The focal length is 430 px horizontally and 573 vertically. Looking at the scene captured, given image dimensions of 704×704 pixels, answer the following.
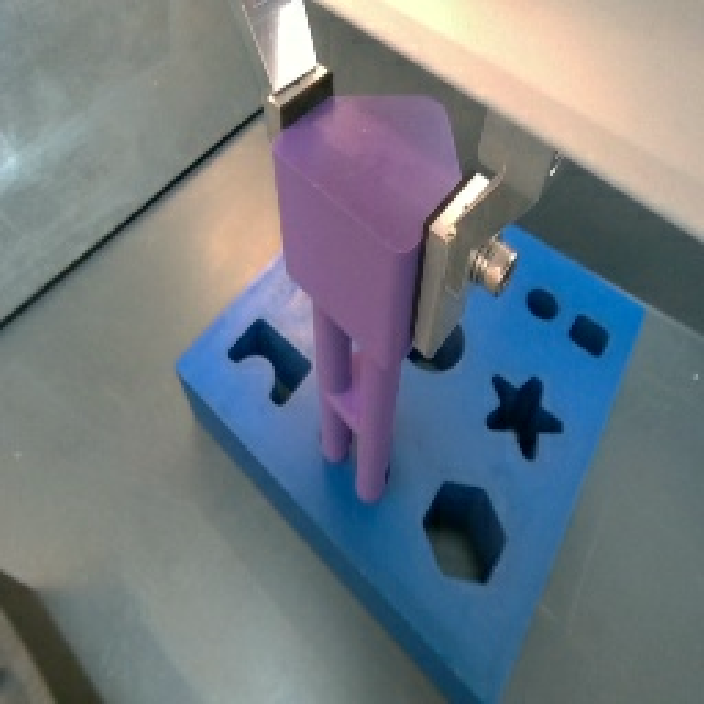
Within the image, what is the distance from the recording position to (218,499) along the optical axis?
288 mm

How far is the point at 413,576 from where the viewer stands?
0.713ft

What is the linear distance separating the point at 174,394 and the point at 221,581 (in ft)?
0.380

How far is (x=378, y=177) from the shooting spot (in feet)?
0.402

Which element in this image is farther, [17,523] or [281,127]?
[17,523]

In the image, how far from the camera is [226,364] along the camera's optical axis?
277 mm

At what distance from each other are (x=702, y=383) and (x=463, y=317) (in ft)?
0.658

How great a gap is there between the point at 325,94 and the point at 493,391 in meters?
0.181

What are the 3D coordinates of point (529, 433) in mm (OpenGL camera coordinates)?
(122, -40, -282)

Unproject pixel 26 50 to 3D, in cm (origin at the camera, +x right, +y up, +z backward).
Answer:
(-27.9, 19.8, -37.4)

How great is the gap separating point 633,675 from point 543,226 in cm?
27.0

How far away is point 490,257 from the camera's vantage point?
0.113m

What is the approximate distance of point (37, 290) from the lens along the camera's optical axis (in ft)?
1.212

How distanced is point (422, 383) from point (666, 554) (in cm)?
17.6

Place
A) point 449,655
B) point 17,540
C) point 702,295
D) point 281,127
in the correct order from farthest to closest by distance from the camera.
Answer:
point 702,295, point 17,540, point 449,655, point 281,127

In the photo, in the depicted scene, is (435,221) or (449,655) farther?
(449,655)

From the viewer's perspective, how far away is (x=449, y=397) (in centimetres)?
26.5

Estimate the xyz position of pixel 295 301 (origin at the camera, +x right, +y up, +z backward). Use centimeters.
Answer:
(-3.4, 2.7, -30.1)

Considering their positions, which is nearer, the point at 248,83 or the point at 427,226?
the point at 427,226

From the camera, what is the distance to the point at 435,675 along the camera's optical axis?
0.223 metres

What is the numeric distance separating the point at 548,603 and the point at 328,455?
5.94 inches

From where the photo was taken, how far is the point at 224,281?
37.8 centimetres

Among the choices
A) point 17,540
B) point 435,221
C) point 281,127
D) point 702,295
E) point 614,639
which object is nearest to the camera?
point 435,221
